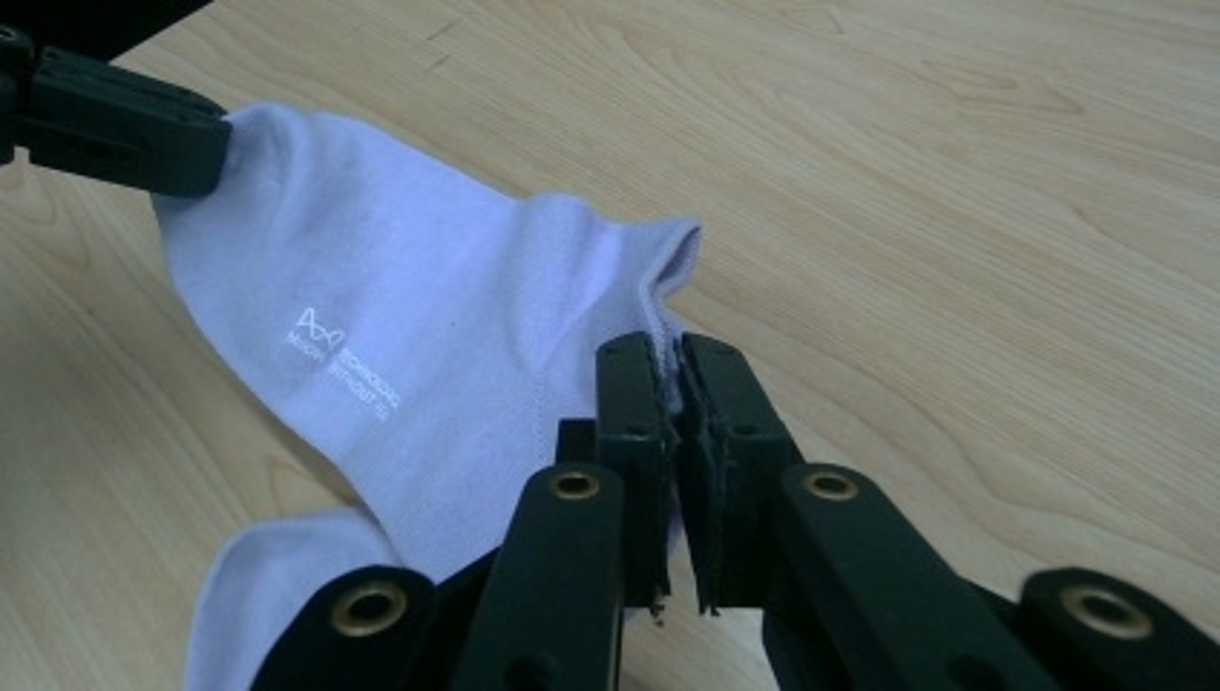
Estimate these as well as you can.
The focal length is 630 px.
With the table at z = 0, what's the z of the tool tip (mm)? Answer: The tips are 72 millimeters up.
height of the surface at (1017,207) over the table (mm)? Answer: Its height is 0 millimeters.
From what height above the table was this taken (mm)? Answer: It's 171 millimeters up.
